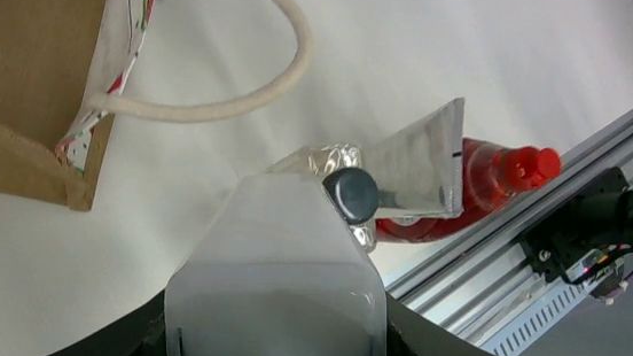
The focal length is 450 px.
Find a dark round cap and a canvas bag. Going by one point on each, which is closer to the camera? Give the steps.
Dark round cap: pixel (351, 187), depth ~ 26.5 cm
Canvas bag: pixel (22, 37), depth ~ 37.3 cm
Compare the depths: 26.5 < 37.3
Closer to the camera: dark round cap
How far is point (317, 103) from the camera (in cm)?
46.5
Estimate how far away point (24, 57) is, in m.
0.373
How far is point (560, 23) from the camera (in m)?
0.594
